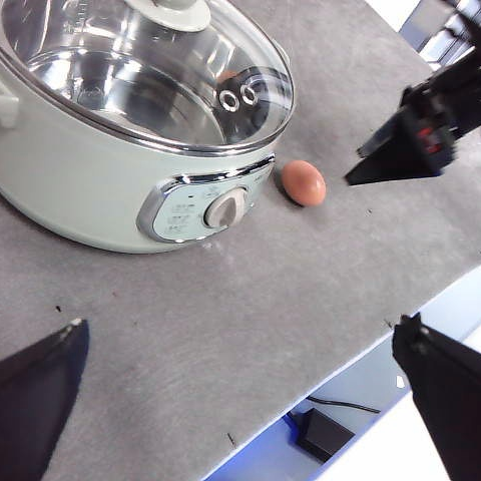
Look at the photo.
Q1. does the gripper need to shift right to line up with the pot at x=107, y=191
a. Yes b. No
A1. b.

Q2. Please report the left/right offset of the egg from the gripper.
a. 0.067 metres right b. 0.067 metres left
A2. a.

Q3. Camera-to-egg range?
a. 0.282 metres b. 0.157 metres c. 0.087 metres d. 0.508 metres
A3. d.

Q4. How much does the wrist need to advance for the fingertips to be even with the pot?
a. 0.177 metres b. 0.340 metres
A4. a.

